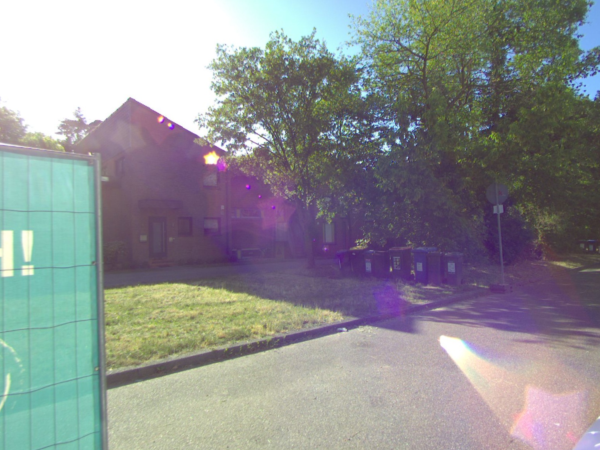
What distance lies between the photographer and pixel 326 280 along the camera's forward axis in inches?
483

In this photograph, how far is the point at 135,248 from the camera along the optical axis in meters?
20.3

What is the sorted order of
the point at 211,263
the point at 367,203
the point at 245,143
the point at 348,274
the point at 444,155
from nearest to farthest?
the point at 444,155 < the point at 367,203 < the point at 348,274 < the point at 245,143 < the point at 211,263

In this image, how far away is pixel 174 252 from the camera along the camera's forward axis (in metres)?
21.7

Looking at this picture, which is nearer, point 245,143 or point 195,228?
point 245,143

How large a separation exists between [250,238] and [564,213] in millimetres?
18516

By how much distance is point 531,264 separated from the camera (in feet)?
50.5

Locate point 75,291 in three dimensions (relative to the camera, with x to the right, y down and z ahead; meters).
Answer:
(-6.67, 1.91, 11.54)

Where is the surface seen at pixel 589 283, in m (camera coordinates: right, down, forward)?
(8.29, 1.60, 11.13)

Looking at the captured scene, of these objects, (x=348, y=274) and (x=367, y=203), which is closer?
(x=367, y=203)

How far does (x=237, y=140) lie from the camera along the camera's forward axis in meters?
14.6

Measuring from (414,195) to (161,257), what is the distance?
51.9 feet

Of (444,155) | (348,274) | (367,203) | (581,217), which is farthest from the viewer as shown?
(581,217)

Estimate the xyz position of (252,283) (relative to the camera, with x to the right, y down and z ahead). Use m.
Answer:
(-1.40, 1.66, 11.43)

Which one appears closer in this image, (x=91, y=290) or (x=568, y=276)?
(x=91, y=290)

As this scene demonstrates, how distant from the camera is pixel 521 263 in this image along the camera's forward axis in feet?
54.0

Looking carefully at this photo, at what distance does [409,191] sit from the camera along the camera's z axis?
9.71 m

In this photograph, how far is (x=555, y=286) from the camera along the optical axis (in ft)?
35.8

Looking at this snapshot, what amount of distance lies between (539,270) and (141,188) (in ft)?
60.9

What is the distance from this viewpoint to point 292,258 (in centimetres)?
2479

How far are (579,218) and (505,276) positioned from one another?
14.3 meters

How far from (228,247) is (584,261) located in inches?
723

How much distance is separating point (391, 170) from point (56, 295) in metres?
9.44
